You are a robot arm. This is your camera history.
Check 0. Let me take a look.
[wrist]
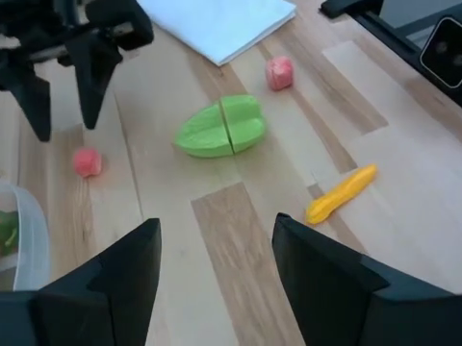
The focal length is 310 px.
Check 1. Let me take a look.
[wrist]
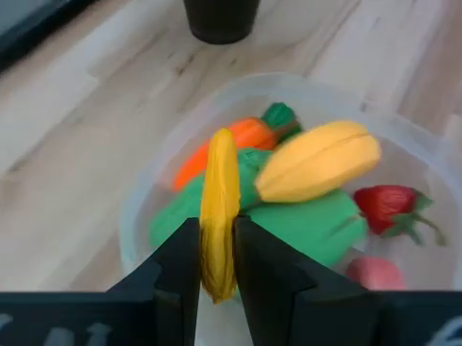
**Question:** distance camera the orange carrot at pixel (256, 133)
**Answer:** It's roughly 190 mm from the lens.

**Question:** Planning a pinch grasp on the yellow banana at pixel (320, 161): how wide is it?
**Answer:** About 31 mm across.

